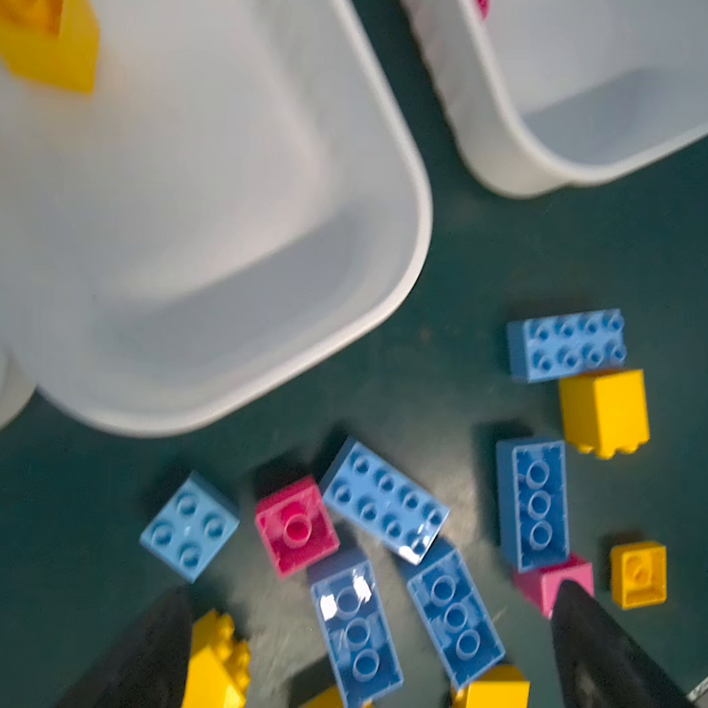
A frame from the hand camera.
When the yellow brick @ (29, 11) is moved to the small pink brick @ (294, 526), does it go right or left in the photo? right
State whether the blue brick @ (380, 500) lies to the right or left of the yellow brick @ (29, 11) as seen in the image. right
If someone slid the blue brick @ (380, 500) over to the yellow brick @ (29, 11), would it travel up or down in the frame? up
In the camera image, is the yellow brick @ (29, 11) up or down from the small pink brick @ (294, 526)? up
